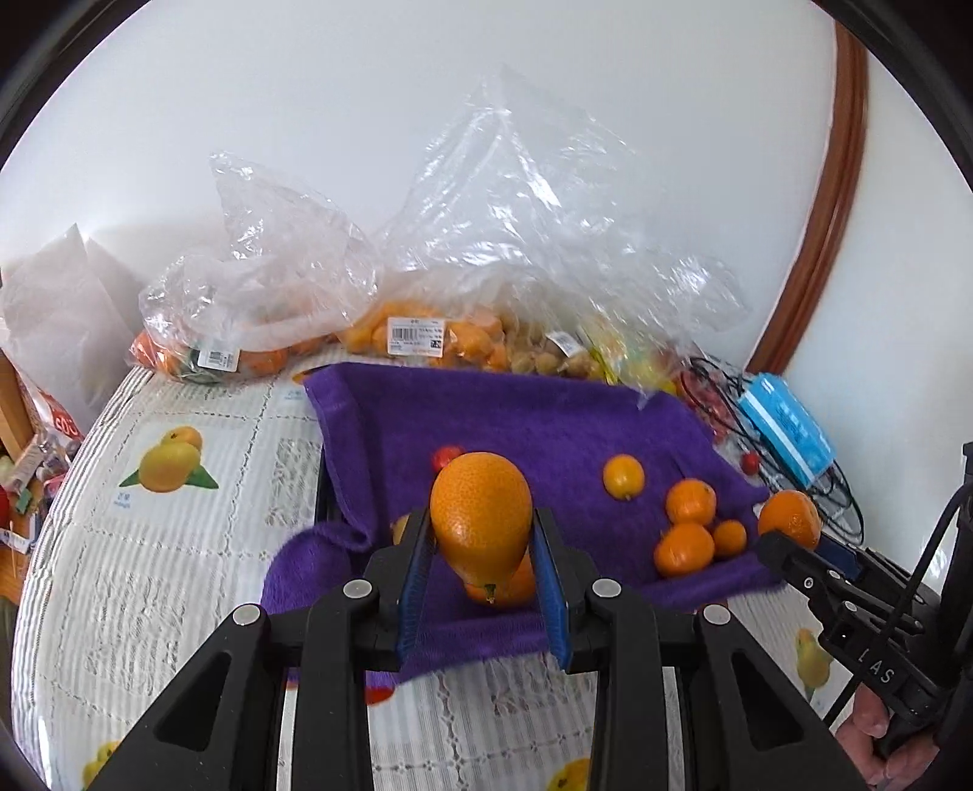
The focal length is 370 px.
From the camera's view, which side of the blue pack should you push, right or left, to slide it toward the large orange at [481, 509]?
=> Right.
Which way, left or right in the camera view, would the large orange at [481, 509] need to slide to close the horizontal gap with the blue pack?
=> Right.
If the small orange at [691, 501] gets picked up only if it is not farther from the camera than the blue pack, does the small orange at [691, 501] get picked up?
=> Yes.
Should a planner that only sees the right half of the picture be able to grasp the small orange at [691, 501]?
=> Yes.
In a depth image where larger numbers mean farther from the camera, which would have the larger value, the large orange at [481, 509] or the blue pack?
=> The blue pack.
